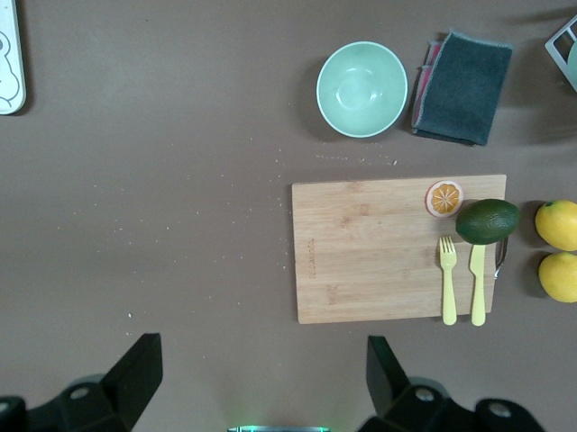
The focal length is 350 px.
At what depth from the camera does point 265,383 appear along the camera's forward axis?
0.633m

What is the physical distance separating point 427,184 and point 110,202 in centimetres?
49.2

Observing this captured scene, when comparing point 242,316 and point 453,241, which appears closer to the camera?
point 453,241

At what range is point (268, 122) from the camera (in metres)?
0.517

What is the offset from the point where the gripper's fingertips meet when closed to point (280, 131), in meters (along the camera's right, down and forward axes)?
(-0.004, -0.188, 0.357)

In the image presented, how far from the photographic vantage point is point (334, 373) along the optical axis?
0.629 metres

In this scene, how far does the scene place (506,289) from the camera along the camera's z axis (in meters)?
0.592

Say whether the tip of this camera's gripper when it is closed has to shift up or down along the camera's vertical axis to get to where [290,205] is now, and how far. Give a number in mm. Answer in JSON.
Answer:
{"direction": "up", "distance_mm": 78}

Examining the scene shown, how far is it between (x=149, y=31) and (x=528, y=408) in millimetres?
916

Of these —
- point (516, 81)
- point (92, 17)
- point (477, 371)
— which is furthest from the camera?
point (477, 371)

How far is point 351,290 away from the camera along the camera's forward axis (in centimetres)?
57.4

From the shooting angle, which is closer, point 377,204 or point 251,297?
point 377,204

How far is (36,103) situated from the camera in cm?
50.5

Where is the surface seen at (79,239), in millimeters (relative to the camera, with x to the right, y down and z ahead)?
(-339, 36, 557)

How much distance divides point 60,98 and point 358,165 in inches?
17.70

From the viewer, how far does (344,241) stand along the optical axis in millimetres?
552

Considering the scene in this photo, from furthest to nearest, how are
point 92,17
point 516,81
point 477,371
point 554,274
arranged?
point 477,371 > point 554,274 > point 516,81 > point 92,17

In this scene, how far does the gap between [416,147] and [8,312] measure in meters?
0.724

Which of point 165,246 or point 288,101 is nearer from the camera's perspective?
point 288,101

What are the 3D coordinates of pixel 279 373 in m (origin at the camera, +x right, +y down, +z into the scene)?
(-0.020, 0.281, 0.627)

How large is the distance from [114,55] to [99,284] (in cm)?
36.0

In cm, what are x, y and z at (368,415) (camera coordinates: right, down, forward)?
(14.6, 37.5, 65.4)

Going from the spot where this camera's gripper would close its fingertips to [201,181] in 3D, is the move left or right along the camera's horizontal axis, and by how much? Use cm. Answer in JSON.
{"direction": "left", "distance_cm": 12.7}

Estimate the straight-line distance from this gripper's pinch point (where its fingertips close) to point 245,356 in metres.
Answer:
0.496

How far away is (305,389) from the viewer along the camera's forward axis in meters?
0.637

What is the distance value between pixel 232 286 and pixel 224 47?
1.209ft

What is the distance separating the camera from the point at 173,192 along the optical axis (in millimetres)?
541
